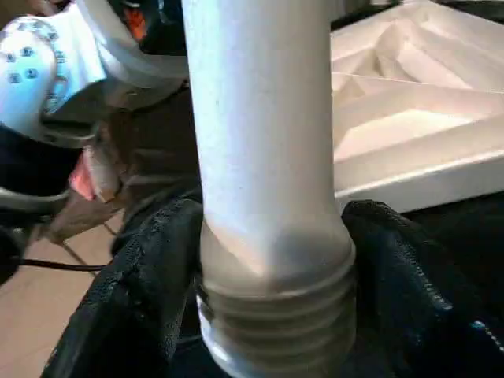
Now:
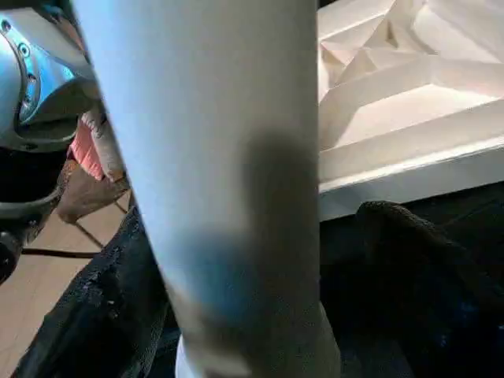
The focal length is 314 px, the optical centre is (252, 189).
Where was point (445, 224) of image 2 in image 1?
[431, 233]
